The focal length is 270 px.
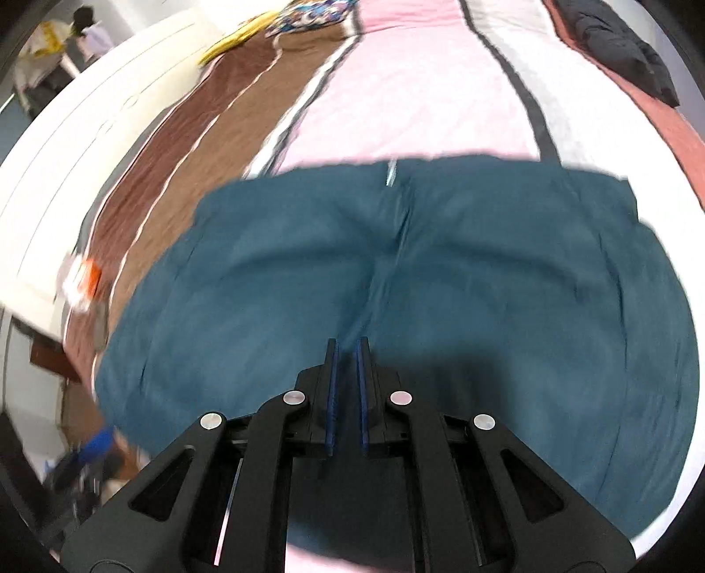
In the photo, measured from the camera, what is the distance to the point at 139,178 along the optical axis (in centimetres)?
55.1

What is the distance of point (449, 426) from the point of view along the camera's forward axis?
69 mm

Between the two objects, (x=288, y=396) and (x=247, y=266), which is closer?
(x=288, y=396)

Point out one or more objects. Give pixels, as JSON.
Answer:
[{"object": "white headboard", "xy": [89, 146]}, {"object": "jacket", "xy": [440, 282]}]

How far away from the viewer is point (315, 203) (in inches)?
7.91

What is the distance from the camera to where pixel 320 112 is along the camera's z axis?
388mm

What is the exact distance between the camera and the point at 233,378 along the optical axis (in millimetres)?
151

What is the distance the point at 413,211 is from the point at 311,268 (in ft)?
0.261

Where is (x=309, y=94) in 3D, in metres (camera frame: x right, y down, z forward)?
(-0.084, -0.381, 0.448)

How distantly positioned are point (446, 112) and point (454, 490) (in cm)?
40.2

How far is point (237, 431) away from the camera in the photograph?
0.217 feet

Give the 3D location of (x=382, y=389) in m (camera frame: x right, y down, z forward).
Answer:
(0.011, 0.036, 0.085)

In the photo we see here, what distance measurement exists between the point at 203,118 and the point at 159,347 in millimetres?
748

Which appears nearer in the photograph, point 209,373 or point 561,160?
point 209,373

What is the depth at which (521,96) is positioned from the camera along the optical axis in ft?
0.928

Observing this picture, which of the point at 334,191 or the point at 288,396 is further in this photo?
the point at 334,191

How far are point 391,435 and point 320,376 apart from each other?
3.5 centimetres

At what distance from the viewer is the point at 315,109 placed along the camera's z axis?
1.306ft
